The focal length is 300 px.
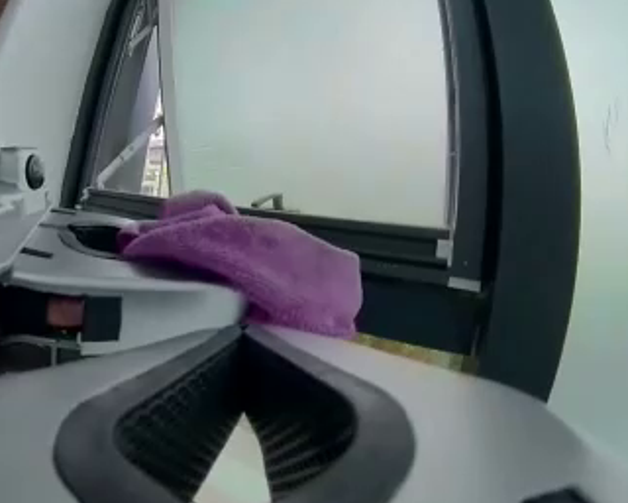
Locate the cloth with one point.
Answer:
[256, 262]

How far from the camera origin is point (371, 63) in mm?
486

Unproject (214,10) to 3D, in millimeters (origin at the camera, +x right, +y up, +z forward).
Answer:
(-231, 600, 557)

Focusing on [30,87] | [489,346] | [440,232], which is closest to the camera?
[489,346]

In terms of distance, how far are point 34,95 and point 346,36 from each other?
27.98 inches

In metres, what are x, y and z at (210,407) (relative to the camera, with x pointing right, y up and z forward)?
(-0.032, -0.054, 0.096)

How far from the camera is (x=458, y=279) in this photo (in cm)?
29.8

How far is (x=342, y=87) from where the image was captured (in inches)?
20.37

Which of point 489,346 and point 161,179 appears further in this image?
point 161,179

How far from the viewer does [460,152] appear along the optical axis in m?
0.291

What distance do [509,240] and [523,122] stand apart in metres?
0.107

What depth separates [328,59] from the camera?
20.07 inches

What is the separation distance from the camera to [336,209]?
1.932 ft

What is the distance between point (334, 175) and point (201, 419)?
1.728 feet

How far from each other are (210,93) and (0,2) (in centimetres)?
141.0

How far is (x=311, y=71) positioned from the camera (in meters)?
0.529

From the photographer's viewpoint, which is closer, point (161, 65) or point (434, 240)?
point (434, 240)

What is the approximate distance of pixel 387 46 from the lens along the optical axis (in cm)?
46.7
